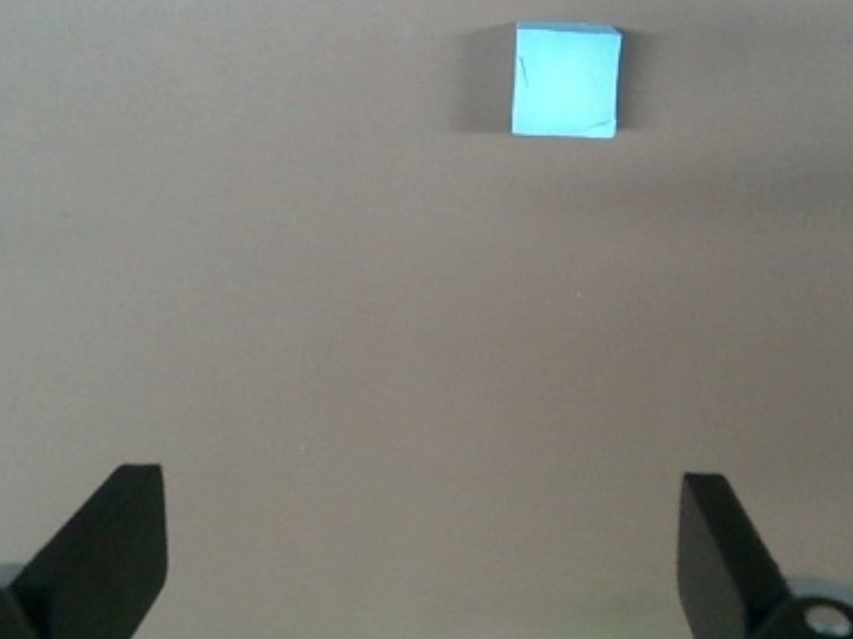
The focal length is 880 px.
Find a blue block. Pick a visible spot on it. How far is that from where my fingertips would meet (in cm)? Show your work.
Where the fingertips would meet: at (423, 523), depth ≈ 16.4 cm
Blue block: at (565, 82), depth ≈ 50.0 cm
Forward = object depth − fingertip depth = 50.0 − 16.4 = 33.6 cm
Right of the fingertips ≈ 6.0 cm
Down from the fingertips ≈ -12.5 cm
Distance = √(forward² + right² + down²) = √(33.6² + 6.0² + (-12.5)²) = 36.3 cm
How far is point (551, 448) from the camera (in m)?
0.617
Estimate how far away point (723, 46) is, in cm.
54.8
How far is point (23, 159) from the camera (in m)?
0.578
